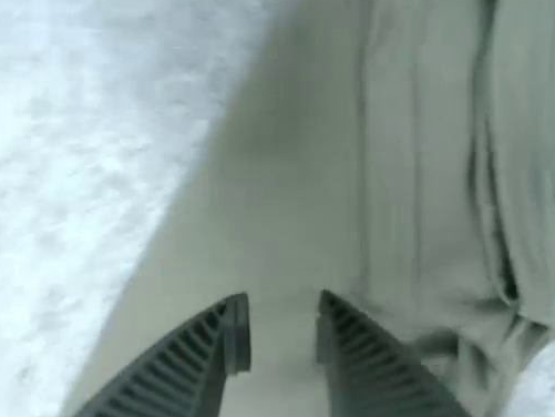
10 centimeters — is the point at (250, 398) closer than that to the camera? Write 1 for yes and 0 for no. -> 0
